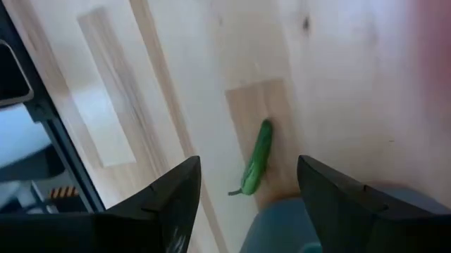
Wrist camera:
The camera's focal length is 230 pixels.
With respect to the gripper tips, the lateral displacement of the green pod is 8 millimeters to the right.
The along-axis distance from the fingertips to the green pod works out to 39 millimeters.
